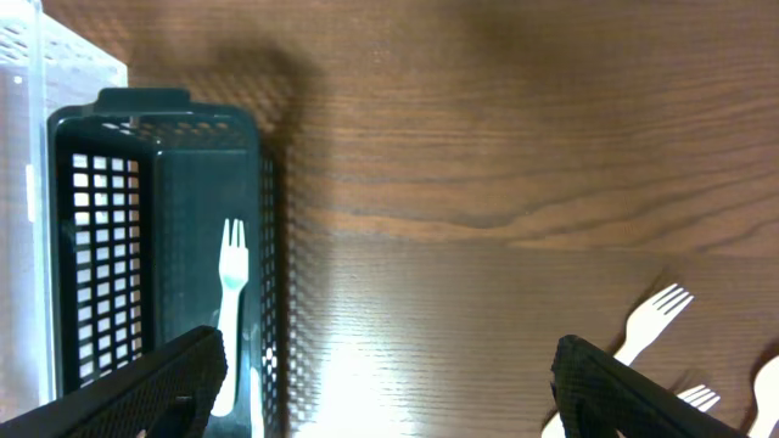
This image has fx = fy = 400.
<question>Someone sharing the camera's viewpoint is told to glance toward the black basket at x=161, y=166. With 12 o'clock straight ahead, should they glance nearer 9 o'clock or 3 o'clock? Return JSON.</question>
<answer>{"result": "9 o'clock"}</answer>
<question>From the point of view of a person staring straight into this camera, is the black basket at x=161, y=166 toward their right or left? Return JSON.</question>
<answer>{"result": "right"}</answer>
